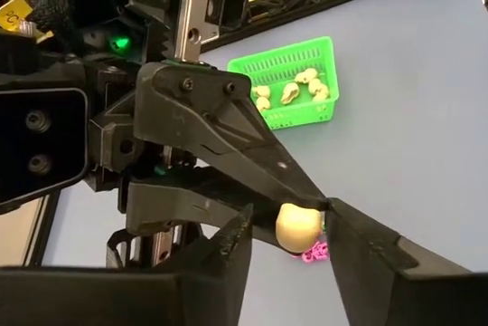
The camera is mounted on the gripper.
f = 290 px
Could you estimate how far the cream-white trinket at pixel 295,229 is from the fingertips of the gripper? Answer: About 1.4 centimeters
